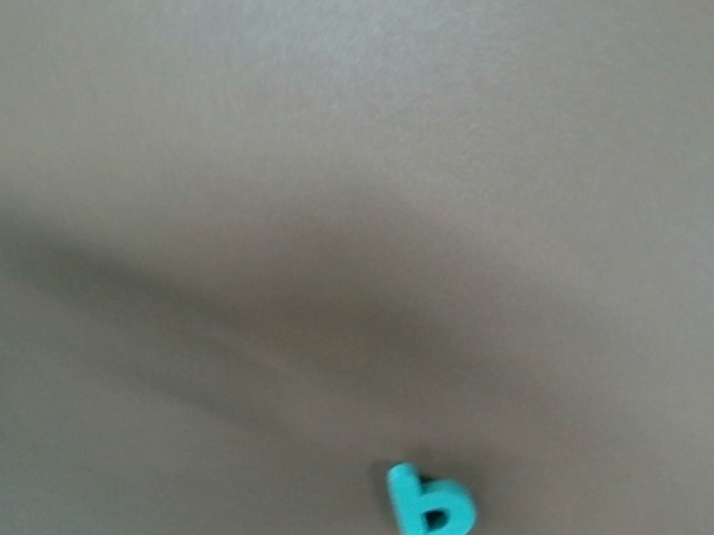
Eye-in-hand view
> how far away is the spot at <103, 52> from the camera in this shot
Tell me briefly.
It's about 17.4cm away.
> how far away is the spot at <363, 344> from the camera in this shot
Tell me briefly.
It's about 19.7cm away.
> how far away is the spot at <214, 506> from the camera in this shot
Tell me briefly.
It's about 20.7cm away.
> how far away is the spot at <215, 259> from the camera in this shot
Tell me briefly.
It's about 18.8cm away.
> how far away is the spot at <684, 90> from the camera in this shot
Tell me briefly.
It's about 18.5cm away.
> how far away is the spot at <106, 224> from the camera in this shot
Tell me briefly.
It's about 18.4cm away.
